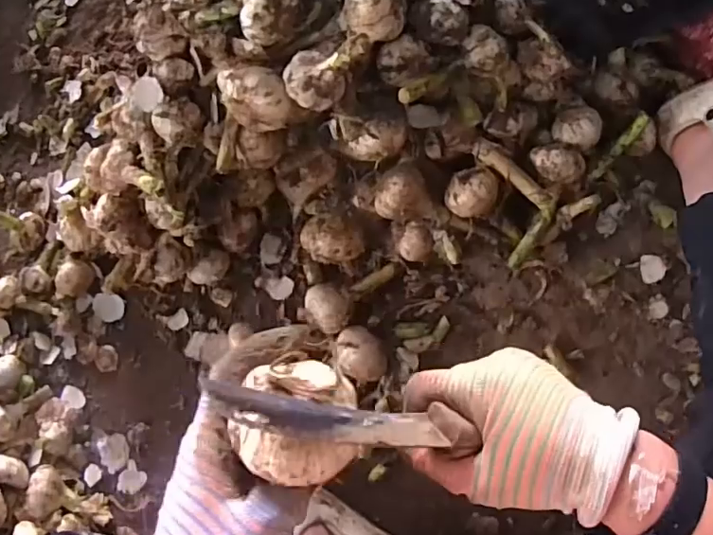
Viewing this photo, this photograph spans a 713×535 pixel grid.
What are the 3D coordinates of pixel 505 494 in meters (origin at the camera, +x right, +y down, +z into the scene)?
(0.072, 0.109, 0.261)

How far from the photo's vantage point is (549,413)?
0.26 metres

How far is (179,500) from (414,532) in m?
0.42

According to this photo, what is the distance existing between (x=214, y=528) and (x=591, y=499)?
178mm

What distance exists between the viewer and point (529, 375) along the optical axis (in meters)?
0.28

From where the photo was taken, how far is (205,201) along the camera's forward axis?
584 mm

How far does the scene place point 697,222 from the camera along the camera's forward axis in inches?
18.74

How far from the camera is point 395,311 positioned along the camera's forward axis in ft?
2.10

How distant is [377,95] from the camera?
52.9cm

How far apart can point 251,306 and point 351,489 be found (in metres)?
0.24

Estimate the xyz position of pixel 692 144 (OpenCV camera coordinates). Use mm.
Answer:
(351, -145, 541)

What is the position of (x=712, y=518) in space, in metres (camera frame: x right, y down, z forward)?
(0.184, 0.123, 0.238)

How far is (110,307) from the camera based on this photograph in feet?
2.22

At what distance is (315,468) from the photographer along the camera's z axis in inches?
9.32

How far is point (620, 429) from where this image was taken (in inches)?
10.22
